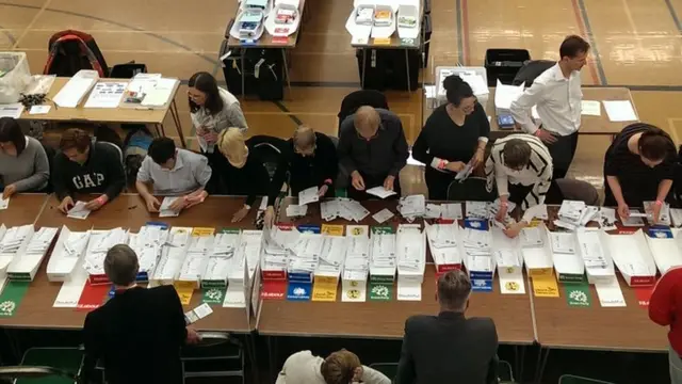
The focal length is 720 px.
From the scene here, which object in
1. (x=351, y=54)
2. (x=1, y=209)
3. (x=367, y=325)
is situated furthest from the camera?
(x=351, y=54)

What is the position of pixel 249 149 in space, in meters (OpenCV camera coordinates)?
(-0.66, -0.30, 5.18)

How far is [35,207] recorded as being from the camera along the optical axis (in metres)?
5.26

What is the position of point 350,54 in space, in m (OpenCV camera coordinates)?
(0.11, -1.61, 8.46)

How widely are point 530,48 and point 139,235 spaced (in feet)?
17.3

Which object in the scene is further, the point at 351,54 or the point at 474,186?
the point at 351,54

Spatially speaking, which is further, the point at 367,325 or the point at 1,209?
the point at 1,209

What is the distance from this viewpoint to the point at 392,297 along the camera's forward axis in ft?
14.7

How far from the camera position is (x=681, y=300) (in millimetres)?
3662

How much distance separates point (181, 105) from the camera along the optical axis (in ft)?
25.1

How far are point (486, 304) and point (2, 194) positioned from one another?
11.8 ft

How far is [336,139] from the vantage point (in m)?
5.77

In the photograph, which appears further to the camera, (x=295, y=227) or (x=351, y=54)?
(x=351, y=54)

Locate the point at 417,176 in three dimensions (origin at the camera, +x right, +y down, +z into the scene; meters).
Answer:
(0.72, -0.15, 6.77)

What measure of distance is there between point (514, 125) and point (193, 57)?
4.15 metres

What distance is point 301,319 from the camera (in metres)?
4.37

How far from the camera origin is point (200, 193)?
17.1ft

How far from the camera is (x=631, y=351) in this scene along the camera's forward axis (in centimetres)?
412

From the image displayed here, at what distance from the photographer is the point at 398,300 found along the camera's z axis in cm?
445

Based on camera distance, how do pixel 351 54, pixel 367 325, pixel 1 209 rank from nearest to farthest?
pixel 367 325 → pixel 1 209 → pixel 351 54

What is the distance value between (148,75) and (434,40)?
347 cm

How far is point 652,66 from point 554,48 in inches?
42.2

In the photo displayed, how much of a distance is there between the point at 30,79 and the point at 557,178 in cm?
486
